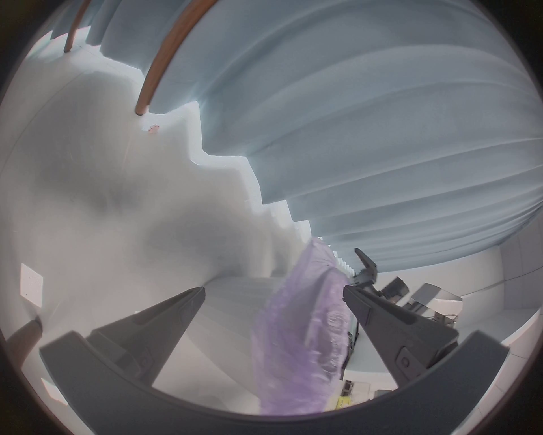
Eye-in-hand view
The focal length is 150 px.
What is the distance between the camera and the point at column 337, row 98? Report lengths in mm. 212
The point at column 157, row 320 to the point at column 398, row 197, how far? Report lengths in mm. 534
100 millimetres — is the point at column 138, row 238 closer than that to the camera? No
